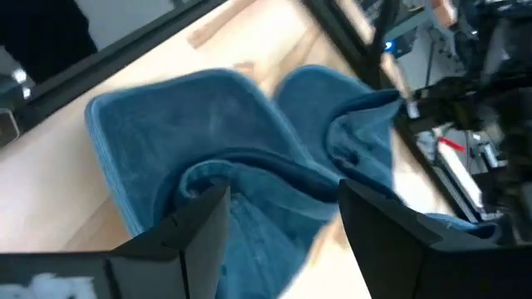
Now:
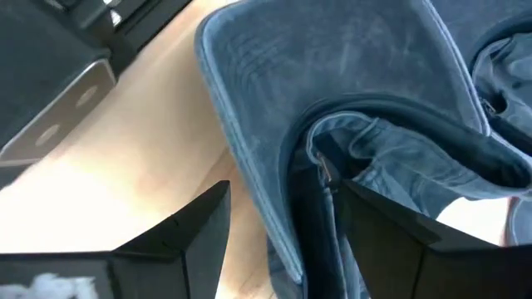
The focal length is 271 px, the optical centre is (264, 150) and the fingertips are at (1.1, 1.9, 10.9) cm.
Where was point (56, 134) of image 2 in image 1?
out of view
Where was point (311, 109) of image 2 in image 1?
[188, 159]
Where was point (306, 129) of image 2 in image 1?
[182, 173]
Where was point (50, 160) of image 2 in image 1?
out of view
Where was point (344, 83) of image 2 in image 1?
[213, 141]
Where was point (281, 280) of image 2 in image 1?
out of view
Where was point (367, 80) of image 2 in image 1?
[230, 139]
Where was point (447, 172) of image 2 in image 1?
[292, 198]
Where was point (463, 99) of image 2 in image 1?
[291, 144]
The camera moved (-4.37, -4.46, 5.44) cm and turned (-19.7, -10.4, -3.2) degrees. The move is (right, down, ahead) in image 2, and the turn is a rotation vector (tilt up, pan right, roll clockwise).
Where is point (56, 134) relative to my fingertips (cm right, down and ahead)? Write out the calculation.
In image 1: out of view, so can't triangulate
Depth ≈ 9.7 cm
Right of the camera = (x − centre x) × depth ÷ focal length = (56 − 264) × 9.7 ÷ 271 = -7.4 cm
Down from the camera = (y − centre y) × depth ÷ focal length = (134 − 150) × 9.7 ÷ 271 = -0.6 cm
From the fingertips = (right, down, depth) − fingertips = (-7.4, -0.6, 9.7) − (1.1, 1.9, 10.9) = (-8.5, -2.5, -1.2) cm
Would the fingertips close on that exact spot? no
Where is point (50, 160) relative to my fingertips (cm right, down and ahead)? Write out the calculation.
In image 1: out of view, so can't triangulate
Depth ≈ 11.7 cm
Right of the camera ≈ -9.4 cm
Down from the camera ≈ 0.5 cm
From the fingertips = (right, down, depth) − fingertips = (-9.4, 0.5, 11.7) − (1.1, 1.9, 10.9) = (-10.5, -1.4, 0.8) cm
Would the fingertips close on that exact spot? no
